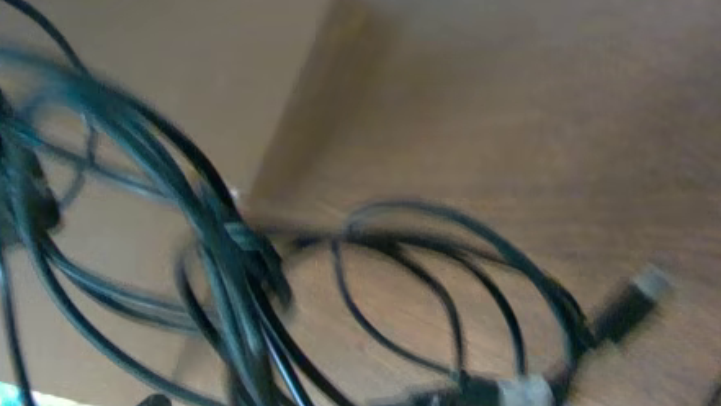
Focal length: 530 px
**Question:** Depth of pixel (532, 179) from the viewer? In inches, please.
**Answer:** Approximately 13.6 in.

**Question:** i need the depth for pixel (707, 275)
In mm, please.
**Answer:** Approximately 234 mm.

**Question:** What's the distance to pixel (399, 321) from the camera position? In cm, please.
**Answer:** Approximately 39.4 cm.

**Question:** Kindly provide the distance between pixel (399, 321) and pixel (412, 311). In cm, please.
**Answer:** Approximately 1.5 cm.

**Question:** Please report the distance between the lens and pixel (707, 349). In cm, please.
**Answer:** Approximately 22.2 cm.

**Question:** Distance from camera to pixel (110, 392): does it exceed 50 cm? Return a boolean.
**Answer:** True

